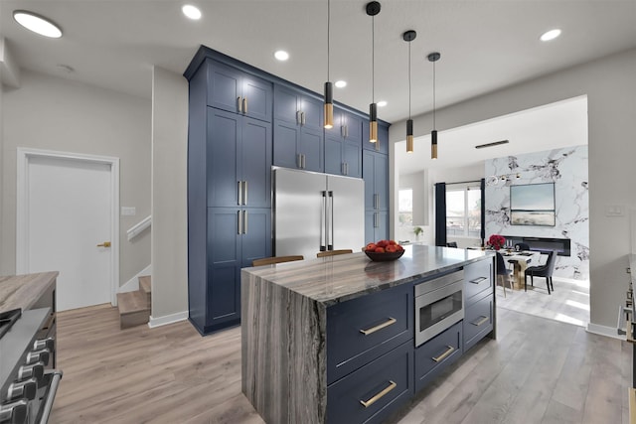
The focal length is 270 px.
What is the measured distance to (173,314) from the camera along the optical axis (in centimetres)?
308

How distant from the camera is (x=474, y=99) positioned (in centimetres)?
385

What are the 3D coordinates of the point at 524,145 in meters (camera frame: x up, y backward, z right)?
(1.38, -5.67, 4.29)

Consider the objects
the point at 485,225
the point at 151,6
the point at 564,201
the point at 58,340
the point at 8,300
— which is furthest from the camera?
the point at 485,225

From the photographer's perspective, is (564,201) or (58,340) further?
(564,201)

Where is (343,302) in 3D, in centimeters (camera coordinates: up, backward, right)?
(-42, -127, 12)

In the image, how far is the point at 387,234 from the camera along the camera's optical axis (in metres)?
4.88

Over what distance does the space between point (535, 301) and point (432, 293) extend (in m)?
3.43

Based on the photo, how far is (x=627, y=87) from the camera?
2736 mm

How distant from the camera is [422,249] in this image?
2799mm

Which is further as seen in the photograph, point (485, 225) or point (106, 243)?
point (485, 225)

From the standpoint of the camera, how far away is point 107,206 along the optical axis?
3.65 meters

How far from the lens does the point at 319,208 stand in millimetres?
3645

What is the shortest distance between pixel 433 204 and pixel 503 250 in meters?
3.91

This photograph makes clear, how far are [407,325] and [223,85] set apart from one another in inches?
112

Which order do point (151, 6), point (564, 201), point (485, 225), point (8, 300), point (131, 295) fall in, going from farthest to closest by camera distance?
point (485, 225) → point (564, 201) → point (131, 295) → point (151, 6) → point (8, 300)

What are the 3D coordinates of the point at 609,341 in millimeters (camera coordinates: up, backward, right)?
(-1251, -2641, 2825)

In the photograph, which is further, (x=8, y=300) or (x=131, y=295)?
(x=131, y=295)

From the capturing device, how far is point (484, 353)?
2.40 meters

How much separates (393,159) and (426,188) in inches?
180

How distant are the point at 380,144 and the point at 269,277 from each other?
3.83 m

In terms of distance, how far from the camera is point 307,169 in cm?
363

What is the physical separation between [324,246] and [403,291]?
2.14 m
